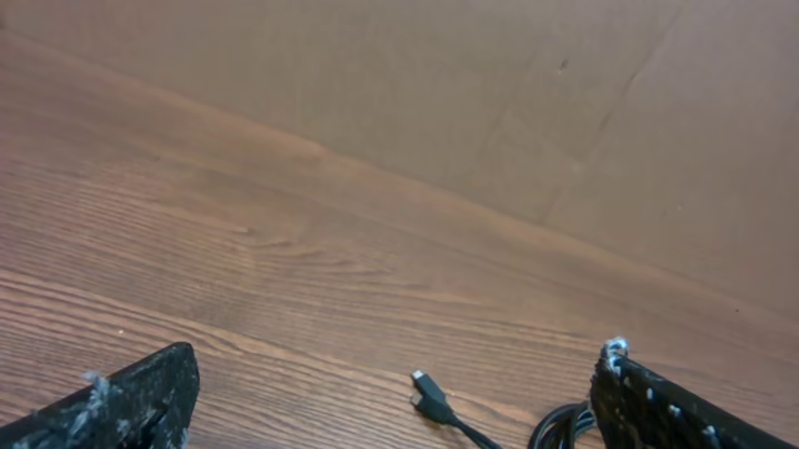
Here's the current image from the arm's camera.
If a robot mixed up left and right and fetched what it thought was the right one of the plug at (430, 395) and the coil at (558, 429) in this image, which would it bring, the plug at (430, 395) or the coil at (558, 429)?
the plug
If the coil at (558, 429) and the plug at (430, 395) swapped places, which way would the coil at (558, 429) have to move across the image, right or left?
left
